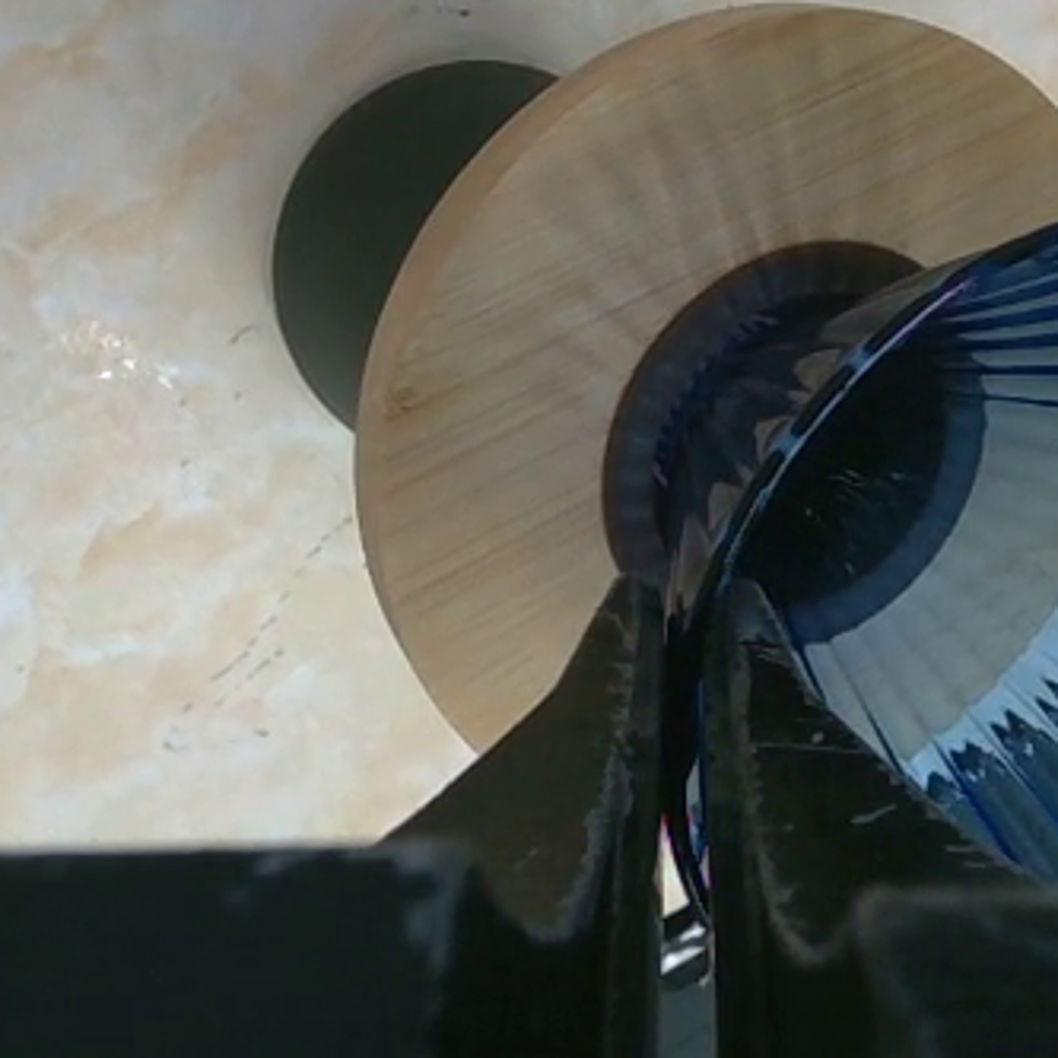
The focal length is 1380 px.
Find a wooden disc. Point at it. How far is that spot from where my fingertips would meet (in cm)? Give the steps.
Where the fingertips would meet: pixel (689, 614), depth ≈ 14.9 cm
Wooden disc: pixel (783, 125), depth ≈ 17.2 cm
Forward = object depth - fingertip depth = 17.2 - 14.9 = 2.3 cm
Right of the fingertips ≈ 1.2 cm
Down from the fingertips ≈ -5.8 cm
Distance = √(forward² + right² + down²) = √(2.3² + 1.2² + (-5.8)²) = 6.4 cm
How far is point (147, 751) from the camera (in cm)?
31.6
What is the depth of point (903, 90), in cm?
17.9
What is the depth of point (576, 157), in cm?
16.1
